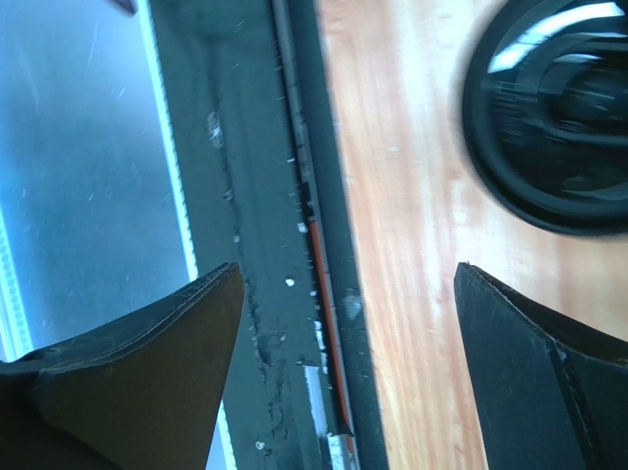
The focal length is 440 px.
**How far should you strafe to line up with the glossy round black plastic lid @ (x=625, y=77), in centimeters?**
right by 7.6 centimeters

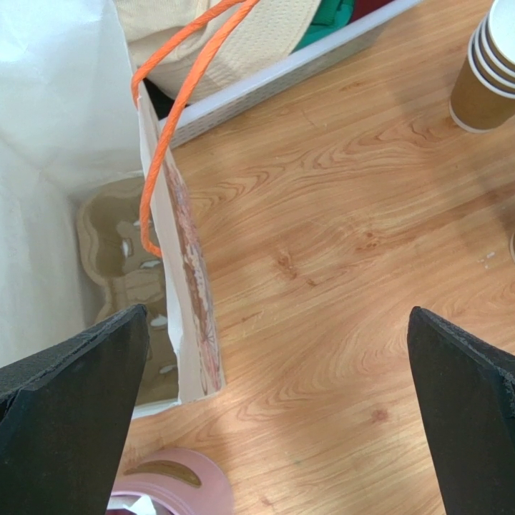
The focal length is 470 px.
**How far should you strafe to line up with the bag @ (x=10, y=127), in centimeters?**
left by 18.7 centimeters

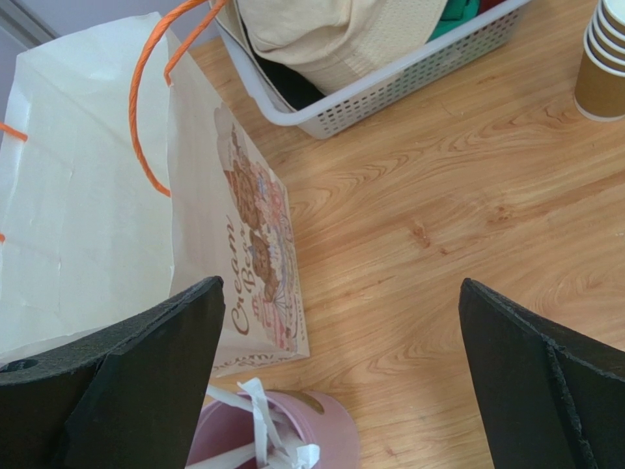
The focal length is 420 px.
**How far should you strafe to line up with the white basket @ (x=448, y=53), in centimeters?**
right by 11.3 centimeters

